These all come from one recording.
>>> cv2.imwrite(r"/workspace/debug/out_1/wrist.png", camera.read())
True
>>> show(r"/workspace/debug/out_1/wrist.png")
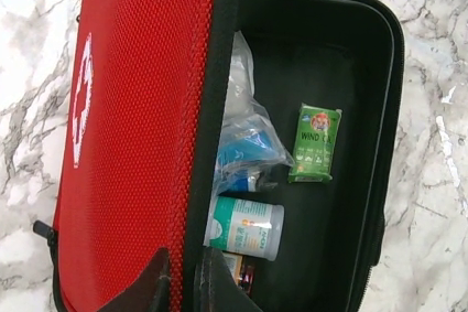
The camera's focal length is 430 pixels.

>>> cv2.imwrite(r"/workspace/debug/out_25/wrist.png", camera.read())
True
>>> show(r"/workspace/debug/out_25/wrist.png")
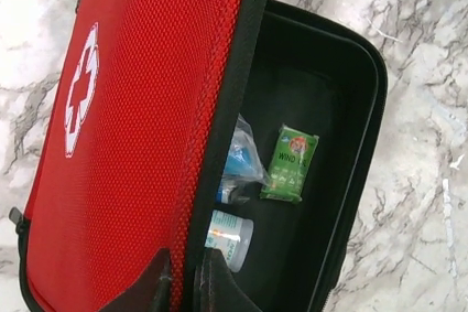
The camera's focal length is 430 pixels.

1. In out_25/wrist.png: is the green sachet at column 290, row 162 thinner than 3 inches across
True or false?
true
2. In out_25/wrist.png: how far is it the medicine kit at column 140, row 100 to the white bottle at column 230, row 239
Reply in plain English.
That's roughly 8 inches.
